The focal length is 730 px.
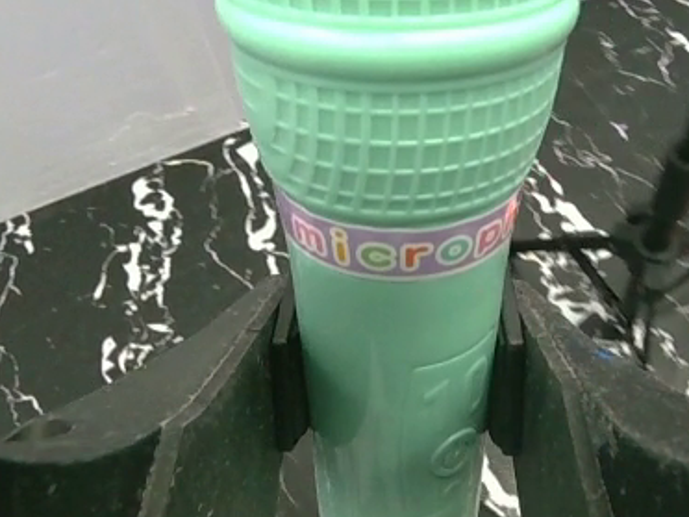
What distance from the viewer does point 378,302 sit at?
99 millimetres

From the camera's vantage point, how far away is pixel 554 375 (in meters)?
0.095

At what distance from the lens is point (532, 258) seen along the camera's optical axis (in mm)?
456

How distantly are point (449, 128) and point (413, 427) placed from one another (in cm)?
5.5

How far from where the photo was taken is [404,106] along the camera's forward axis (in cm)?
7.6

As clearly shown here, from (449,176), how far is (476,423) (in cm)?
5.7

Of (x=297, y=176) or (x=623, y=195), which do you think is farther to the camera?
(x=623, y=195)

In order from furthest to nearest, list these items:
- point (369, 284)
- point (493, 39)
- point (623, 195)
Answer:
point (623, 195) → point (369, 284) → point (493, 39)

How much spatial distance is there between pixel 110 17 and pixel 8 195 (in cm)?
16.0

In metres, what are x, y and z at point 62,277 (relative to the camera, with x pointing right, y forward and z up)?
(-0.189, 0.507, -0.012)

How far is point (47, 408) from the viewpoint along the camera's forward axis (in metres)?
0.459

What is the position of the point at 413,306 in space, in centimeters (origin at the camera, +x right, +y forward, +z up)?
(1.0, 9.9, -0.6)

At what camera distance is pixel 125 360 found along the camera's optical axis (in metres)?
0.467

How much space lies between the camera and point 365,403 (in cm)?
11.3

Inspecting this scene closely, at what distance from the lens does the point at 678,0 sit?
55.0 centimetres

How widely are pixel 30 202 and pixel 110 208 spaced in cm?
6.0

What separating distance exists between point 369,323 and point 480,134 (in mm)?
34

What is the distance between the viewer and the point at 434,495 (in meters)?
0.128

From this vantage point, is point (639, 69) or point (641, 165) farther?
point (639, 69)

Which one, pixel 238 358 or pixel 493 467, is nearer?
pixel 238 358

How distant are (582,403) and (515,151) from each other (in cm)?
3.1

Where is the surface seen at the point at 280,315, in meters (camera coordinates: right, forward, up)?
(-0.011, 0.127, -0.010)

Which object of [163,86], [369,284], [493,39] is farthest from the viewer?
[163,86]
